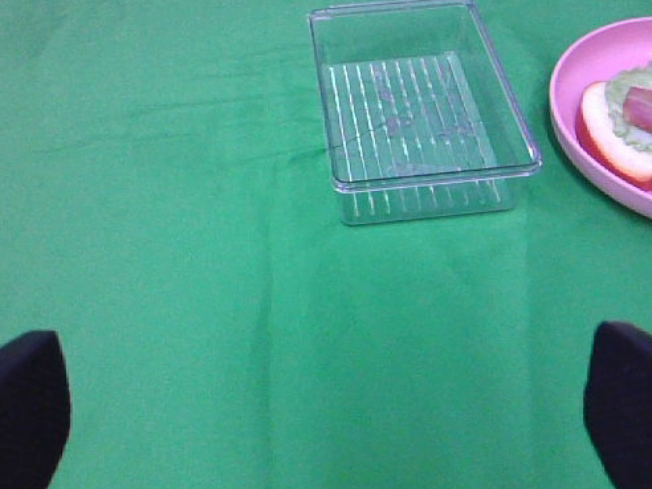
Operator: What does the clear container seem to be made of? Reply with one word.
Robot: Plastic
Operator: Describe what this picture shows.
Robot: An empty clear container sits on a green cloth beside a partly visible pink dish holding what looks like food, with dark gripper fingers at the lower corners.
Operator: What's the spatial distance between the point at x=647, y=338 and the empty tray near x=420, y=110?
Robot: 41.6 cm
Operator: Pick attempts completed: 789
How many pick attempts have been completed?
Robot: 789 pick attempts have been completed.
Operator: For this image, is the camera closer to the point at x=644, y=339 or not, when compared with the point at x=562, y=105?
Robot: yes
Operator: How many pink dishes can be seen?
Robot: Just one.
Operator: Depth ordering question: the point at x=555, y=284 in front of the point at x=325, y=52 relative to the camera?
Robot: yes
